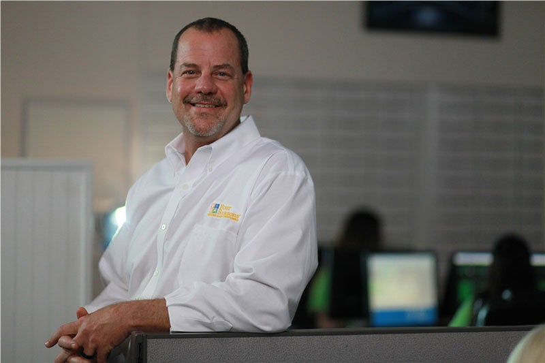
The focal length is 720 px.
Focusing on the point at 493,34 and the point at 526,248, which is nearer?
the point at 526,248

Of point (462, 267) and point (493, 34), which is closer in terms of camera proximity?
point (462, 267)

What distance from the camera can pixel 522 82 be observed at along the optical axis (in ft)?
18.6

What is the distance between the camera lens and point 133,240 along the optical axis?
5.39 ft

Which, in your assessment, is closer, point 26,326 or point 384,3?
point 26,326

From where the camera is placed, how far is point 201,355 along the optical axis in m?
1.15

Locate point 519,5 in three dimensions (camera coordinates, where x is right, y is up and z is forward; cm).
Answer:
(194, 138, 565)

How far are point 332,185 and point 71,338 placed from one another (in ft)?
13.8

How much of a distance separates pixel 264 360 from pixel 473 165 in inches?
185

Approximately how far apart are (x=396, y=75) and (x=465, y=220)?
124 centimetres

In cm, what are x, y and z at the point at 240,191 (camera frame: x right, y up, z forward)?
(-6, -2, 143)

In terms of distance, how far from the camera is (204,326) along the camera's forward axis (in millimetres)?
1217

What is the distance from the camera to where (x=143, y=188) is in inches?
66.8

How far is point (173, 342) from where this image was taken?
1135 mm

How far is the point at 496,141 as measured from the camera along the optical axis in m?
5.64

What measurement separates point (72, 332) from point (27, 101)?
13.6 ft

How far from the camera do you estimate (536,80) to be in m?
5.69

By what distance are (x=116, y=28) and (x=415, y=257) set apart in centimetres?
291

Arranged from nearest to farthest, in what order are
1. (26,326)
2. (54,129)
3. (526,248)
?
(26,326), (526,248), (54,129)

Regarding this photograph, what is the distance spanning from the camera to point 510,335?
1298 millimetres

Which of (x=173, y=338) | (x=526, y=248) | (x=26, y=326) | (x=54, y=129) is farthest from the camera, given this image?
(x=54, y=129)

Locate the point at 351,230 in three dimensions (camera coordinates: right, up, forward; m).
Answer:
(0.44, -0.27, 4.02)

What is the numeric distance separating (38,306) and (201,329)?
1.07 metres
